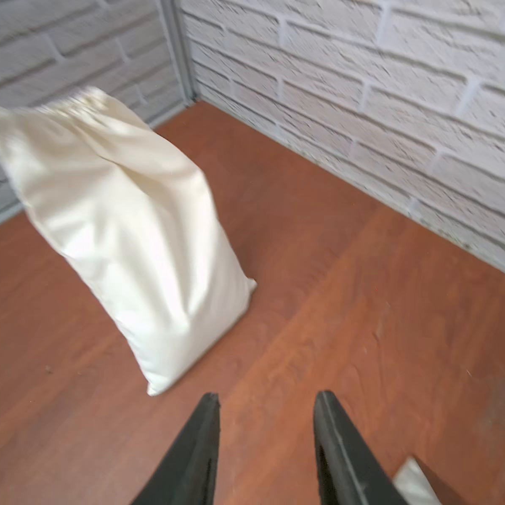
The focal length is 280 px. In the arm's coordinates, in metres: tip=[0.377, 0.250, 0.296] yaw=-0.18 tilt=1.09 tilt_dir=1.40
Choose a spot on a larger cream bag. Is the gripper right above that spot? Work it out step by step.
Larger cream bag: pixel (113, 195)
Where the gripper would land: (278, 451)
Error right in the picture ~ -0.146 m
Error up in the picture ~ 0.174 m
Picture right, in the arm's axes = (cos(yaw), sin(yaw)) = (cos(-0.18), sin(-0.18)) = (0.984, -0.179)
Picture up, in the arm's axes = (-sin(yaw), cos(yaw)) = (0.179, 0.984)
Move = error right * picture right + error up * picture up = -0.146 * (0.984, -0.179) + 0.174 * (0.179, 0.984) = (-0.113, 0.197) m
New position = tip + move = (0.377, 0.250) + (-0.113, 0.197) = (0.264, 0.447) m
Length of the move = sqrt((-0.113)**2 + 0.197**2) = 0.227 m
Lined up (within 0.02 m)? 0.227 >= 0.02, so no
